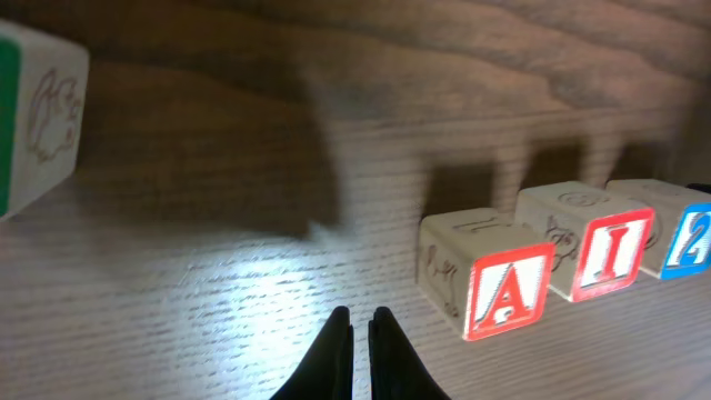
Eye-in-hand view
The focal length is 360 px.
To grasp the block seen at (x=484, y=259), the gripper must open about 4.1 centimeters.
